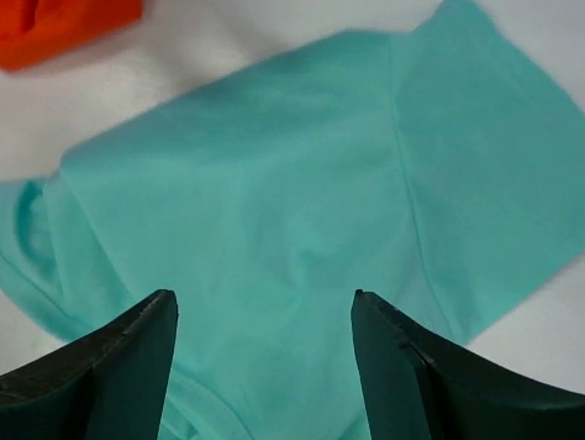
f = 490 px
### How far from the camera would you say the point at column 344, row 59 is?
29.9 cm.

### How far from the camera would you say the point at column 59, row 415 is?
6.7 cm.

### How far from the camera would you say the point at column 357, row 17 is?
30.0 cm.

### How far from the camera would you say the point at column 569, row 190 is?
28.3 cm.

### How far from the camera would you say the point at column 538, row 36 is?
29.0 cm.

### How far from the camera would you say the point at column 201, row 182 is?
27.8 cm.

